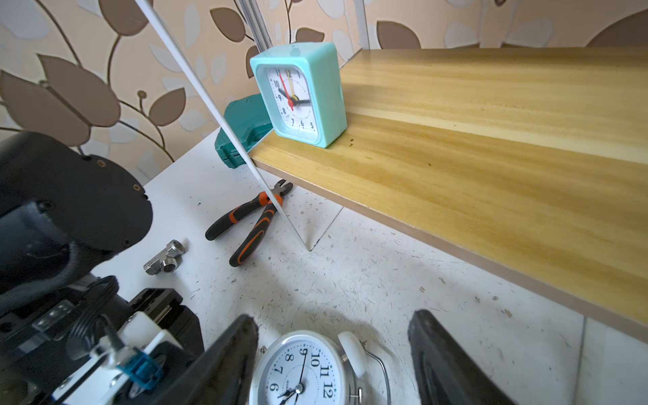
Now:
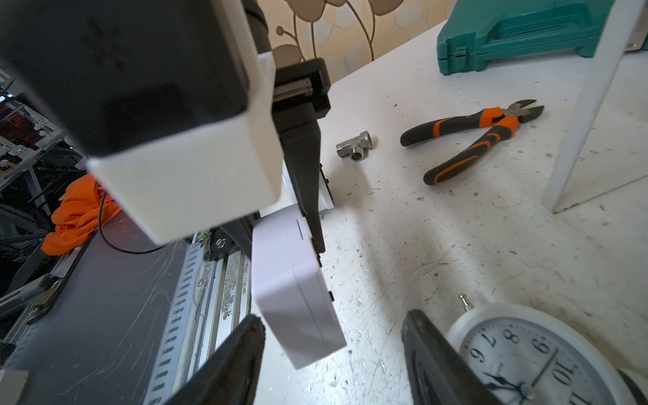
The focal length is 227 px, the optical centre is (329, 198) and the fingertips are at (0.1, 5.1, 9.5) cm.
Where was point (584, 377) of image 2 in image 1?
[324, 353]
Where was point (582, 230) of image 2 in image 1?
[324, 255]
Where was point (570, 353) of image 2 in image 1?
[316, 345]
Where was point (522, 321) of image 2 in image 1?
[292, 342]
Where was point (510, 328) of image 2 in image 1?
[288, 352]
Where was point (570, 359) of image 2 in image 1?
[317, 348]
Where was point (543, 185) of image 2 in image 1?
[302, 234]
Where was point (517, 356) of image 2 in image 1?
[294, 368]
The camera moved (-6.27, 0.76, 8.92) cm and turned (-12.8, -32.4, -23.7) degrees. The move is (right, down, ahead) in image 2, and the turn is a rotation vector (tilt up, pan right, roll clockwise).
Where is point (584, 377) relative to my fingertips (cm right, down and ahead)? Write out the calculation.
In image 1: (324, 353)
Lens distortion: small
With the camera's turn undone = (324, 353) rotated by (12.8, 32.4, 23.7) degrees = (400, 308)
Parallax in x = 400 − 584 = -184 px
Pixels from centre = 400 − 329 = 71 px
Depth = (focal length × move right − pixels from centre × move ahead) / parallax = (227 × (-6.27) − 71 × 8.92) / (-184) = (-1423.29 − 633.32) / (-184) = -2056.61 / (-184) = 11.2 cm
Right of the camera ≈ 12.6 cm
Down from the camera ≈ 8.3 cm
Offset = (right, down, depth) − fingertips = (12.6, 8.3, 11.2) − (0.1, 5.1, 9.5) = (12.5, 3.2, 1.7) cm
Between the fingers? no
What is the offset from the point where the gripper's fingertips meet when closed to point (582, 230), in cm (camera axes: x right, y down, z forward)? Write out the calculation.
In image 1: (324, 255)
Lens distortion: small
With the camera's turn undone = (324, 255) rotated by (12.8, 32.4, 23.7) degrees = (444, 229)
Parallax in x = 444 − 582 = -138 px
Pixels from centre = 444 − 329 = 115 px
Depth = (focal length × move right − pixels from centre × move ahead) / parallax = (227 × (-6.27) − 115 × 8.92) / (-138) = (-1423.29 − 1025.8) / (-138) = -2449.09 / (-138) = 17.7 cm
Right of the camera = (x − centre x) × depth / focal length = (582 − 329) × 17.7 / 227 = 19.7 cm
Down from the camera = (y − centre y) × depth / focal length = (230 − 198) × 17.7 / 227 = 2.5 cm
Offset = (right, down, depth) − fingertips = (19.7, 2.5, 17.7) − (0.1, 5.1, 9.5) = (19.6, -2.6, 8.2) cm
Between the fingers? no
